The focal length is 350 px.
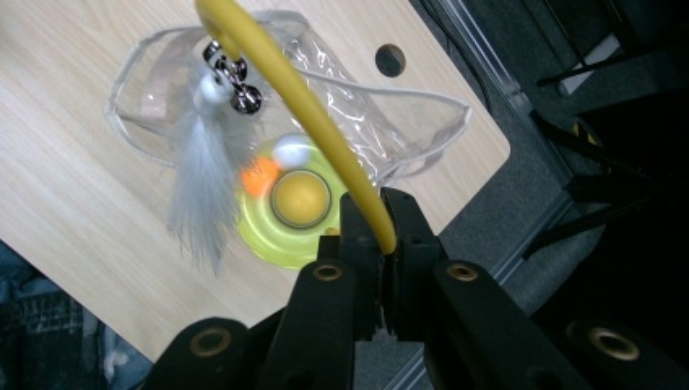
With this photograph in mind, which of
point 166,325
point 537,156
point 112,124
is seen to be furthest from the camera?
point 537,156

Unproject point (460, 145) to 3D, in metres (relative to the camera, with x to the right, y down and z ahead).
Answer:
(0.187, -0.079, 0.566)

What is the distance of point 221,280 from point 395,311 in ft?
1.41

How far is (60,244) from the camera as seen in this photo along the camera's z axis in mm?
410

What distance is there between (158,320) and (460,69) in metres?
1.23

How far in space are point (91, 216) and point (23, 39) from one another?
0.21 metres

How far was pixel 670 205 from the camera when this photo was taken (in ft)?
3.75

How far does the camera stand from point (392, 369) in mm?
1258

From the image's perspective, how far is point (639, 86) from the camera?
1551 millimetres

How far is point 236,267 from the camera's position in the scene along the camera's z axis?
0.47 meters

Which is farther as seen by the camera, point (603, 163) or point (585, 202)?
point (585, 202)

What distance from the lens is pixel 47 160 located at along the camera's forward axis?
15.92 inches

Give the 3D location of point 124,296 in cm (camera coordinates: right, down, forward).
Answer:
(-27.0, 12.5, 43.1)

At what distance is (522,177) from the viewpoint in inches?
54.55

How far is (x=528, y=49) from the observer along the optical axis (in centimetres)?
136.7

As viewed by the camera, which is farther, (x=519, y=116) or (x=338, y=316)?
(x=519, y=116)

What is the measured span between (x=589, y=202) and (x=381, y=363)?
1.03 metres

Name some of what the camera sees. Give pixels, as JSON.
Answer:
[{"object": "grey feather", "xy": [202, 190]}]
